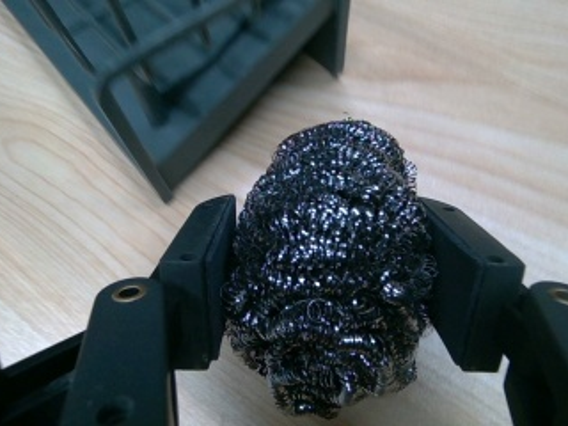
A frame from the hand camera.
Tell me how far into the scene the spot at pixel [228, 71] sits, measured from the camera.
A) 13.6 cm
B) 7.6 cm
A

In terms of distance to the camera, which is greater: the spot at pixel [22, 100] or the spot at pixel [109, 345]?
A) the spot at pixel [22, 100]
B) the spot at pixel [109, 345]
A

i need the depth for the spot at pixel [517, 103]
A) 7.9 cm
B) 15.5 cm
C) 30.3 cm
B

Could you tell me how far apart the spot at pixel [373, 247] and the spot at pixel [22, 100] really are?
A) 32.0 cm
B) 18.4 cm
B

Tell me by how much the spot at pixel [402, 48] is farther from the camera than the spot at pixel [373, 247].
A) 9.7 cm
B) 15.9 cm
C) 5.9 cm
A

Quick check: how far is the spot at pixel [545, 93] from the spot at pixel [402, 48]?
A) 6.3 cm
B) 11.4 cm
A

